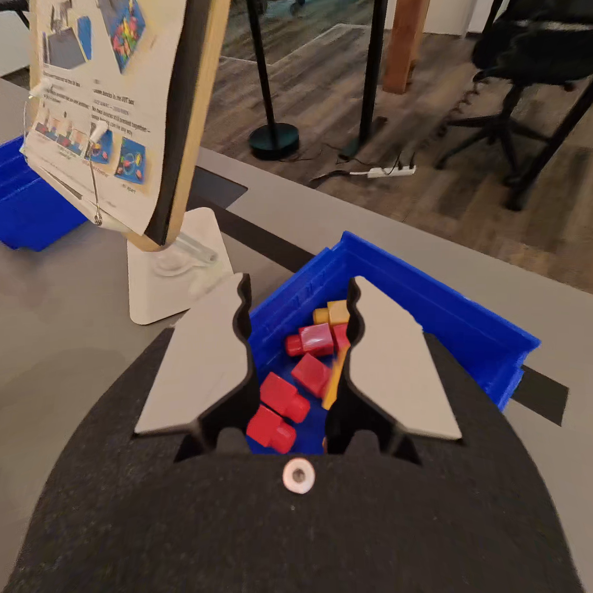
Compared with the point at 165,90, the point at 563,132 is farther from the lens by 104.2cm.
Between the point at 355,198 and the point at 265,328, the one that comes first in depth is the point at 265,328.
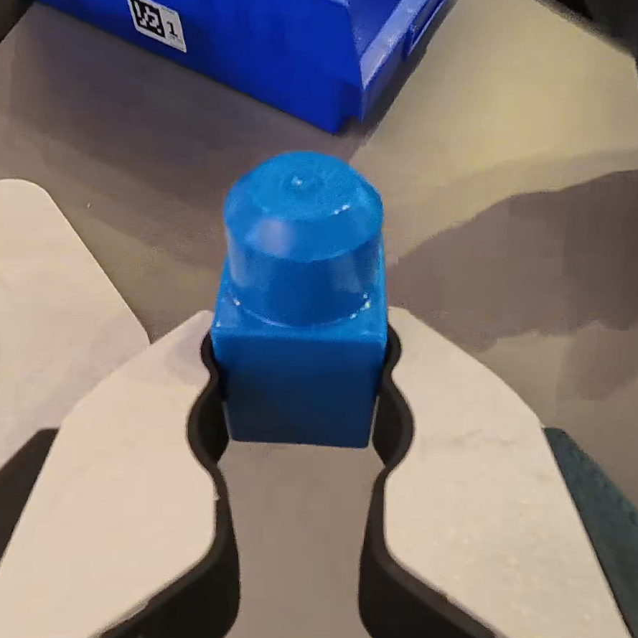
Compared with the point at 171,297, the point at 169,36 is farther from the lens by 5.4cm.
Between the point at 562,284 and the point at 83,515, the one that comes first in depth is the point at 83,515.
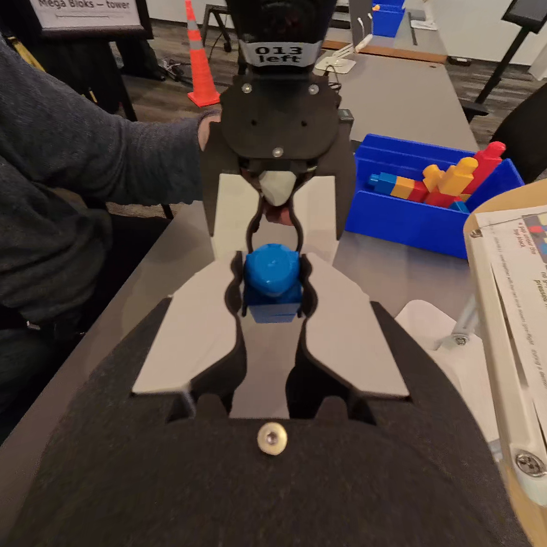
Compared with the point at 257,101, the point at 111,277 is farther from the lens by 28.0cm.
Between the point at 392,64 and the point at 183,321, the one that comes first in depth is the point at 183,321.
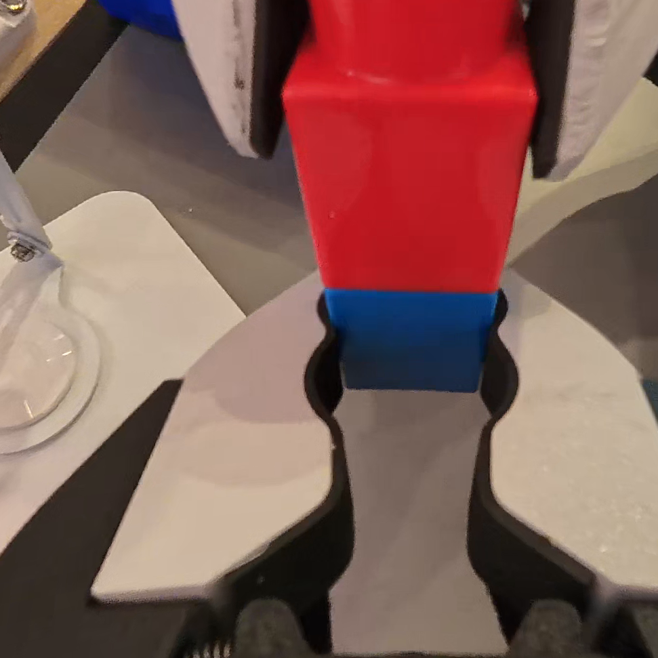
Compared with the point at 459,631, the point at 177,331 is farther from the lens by 7.9cm.
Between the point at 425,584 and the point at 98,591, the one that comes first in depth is the point at 98,591.
